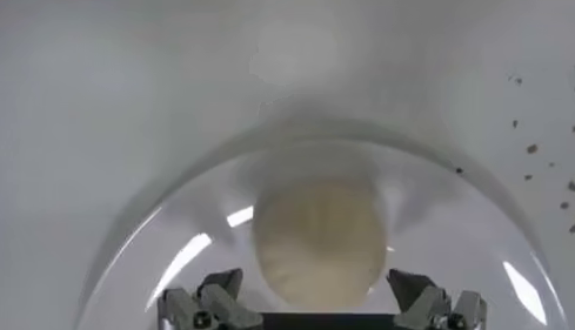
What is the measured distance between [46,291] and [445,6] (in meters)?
0.328

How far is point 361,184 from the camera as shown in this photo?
0.248 meters

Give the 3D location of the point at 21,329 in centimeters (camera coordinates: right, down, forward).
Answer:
(-17.0, 10.5, 24.4)

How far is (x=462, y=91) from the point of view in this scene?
0.868 ft

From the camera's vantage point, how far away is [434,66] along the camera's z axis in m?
0.266

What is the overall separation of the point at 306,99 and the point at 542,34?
0.174 metres

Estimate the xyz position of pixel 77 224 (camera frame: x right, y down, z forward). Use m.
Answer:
(-0.136, 0.039, 0.251)

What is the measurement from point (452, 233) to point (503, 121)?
0.087 m

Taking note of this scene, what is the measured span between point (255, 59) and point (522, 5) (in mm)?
192

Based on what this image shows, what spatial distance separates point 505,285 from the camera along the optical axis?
0.809 ft

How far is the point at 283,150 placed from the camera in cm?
25.0

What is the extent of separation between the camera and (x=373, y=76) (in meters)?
0.264

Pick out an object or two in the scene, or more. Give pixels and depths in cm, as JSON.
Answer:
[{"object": "baozi", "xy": [320, 241], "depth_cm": 24.4}]

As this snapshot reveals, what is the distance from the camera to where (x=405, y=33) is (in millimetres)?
268

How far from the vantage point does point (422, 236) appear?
9.80 inches
